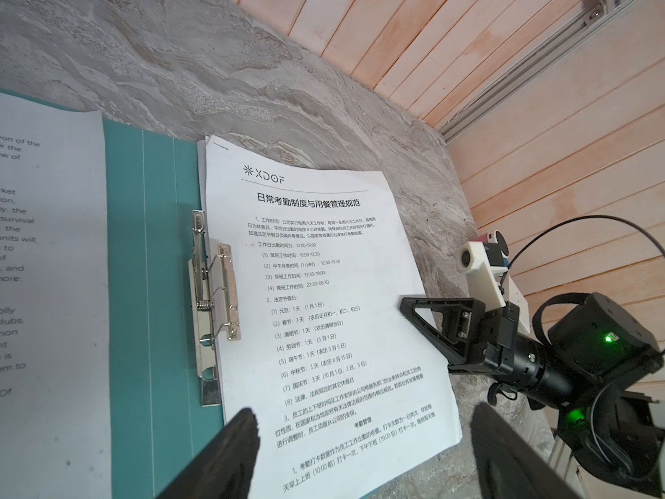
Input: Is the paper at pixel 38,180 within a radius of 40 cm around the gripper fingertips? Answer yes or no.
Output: Yes
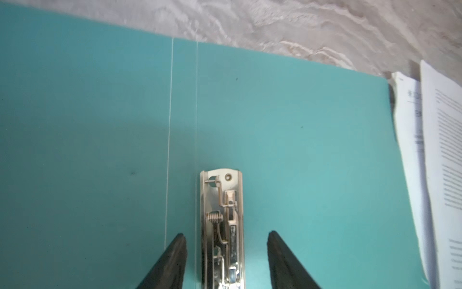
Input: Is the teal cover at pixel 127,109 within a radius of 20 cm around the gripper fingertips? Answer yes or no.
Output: Yes
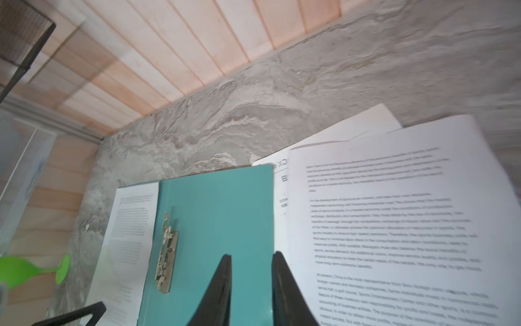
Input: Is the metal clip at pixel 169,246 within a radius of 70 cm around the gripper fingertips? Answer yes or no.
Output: Yes
